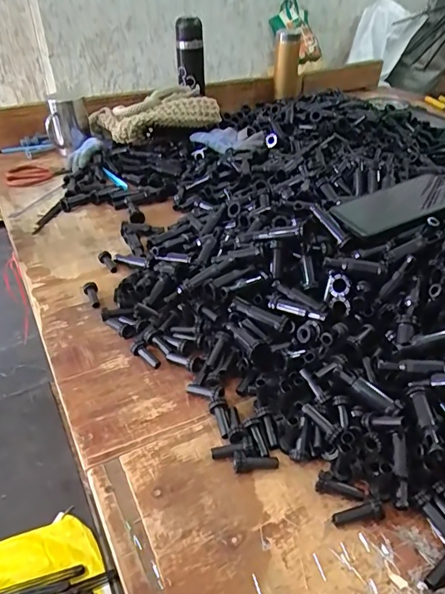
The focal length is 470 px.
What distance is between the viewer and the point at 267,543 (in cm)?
35.4

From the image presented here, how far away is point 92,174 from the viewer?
886mm

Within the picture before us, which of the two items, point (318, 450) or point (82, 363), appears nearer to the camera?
point (318, 450)

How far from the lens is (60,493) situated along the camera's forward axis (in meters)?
1.161

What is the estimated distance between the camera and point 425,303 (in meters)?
0.477

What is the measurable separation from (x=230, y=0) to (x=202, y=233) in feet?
7.612

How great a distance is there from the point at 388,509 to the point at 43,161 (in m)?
0.891

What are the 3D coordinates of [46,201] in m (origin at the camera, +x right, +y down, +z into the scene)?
(-0.311, -0.168, 0.824)

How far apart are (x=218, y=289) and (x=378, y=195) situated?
0.759ft

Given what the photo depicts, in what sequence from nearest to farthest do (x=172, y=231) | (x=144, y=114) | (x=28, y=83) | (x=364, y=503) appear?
(x=364, y=503) < (x=172, y=231) < (x=144, y=114) < (x=28, y=83)

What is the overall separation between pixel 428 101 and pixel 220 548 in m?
1.250

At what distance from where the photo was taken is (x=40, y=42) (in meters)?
2.383

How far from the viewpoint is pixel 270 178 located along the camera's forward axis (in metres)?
0.725

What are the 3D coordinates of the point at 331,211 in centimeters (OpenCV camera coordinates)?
(12.8, -10.0, 54.8)

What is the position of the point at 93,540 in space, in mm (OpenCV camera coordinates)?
(-291, 549, 1054)

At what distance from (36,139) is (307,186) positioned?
0.676 m

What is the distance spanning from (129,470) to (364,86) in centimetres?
131.6

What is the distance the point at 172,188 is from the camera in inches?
32.42

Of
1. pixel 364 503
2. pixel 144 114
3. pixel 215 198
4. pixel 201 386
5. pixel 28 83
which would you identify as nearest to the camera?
pixel 364 503

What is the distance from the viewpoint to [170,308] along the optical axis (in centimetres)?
55.6

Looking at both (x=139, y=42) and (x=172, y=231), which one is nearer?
(x=172, y=231)

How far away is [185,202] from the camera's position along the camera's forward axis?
78.4cm

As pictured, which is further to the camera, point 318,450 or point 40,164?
point 40,164
